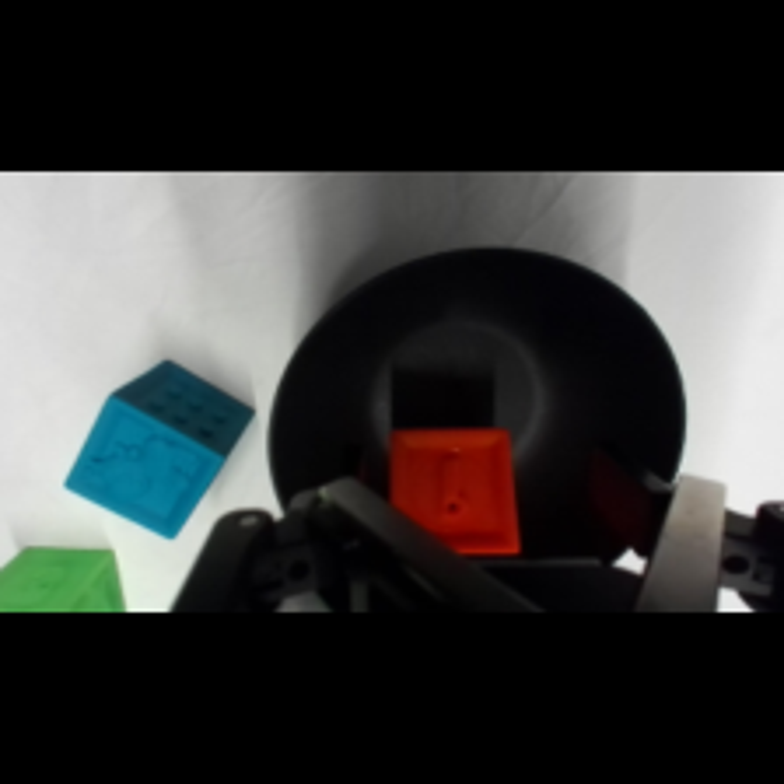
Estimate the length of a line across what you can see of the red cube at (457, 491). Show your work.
Physical size ≈ 5.4 cm
Endpoints: (390, 491), (512, 491)
Apparent size = 512 - 390 = 122 px
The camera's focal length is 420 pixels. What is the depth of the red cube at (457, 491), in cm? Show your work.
Depth = focal length · physical size / apparent size = 420 · 5.4 / 122 = 18.6 cm
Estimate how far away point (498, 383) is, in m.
0.229
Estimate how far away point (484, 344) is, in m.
0.222
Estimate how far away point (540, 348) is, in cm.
21.9
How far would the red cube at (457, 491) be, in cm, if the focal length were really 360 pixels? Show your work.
Depth = focal length · physical size / apparent size = 360 · 5.4 / 122 = 15.9 cm
